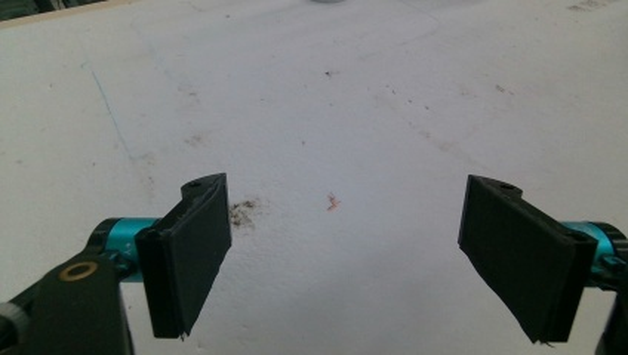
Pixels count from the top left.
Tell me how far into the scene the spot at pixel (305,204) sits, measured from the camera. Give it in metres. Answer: 0.194
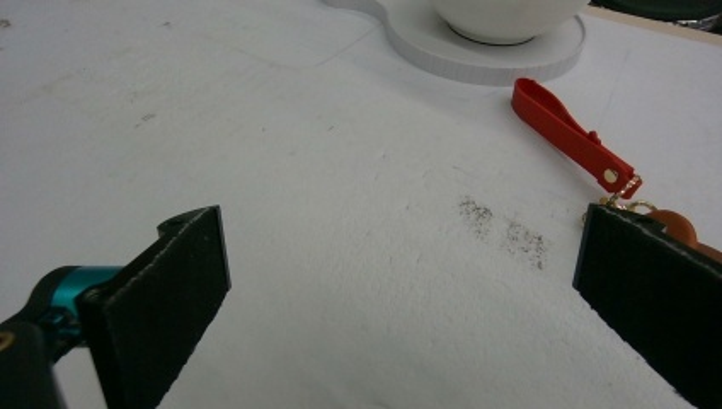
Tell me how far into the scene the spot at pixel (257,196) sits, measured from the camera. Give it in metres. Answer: 0.205
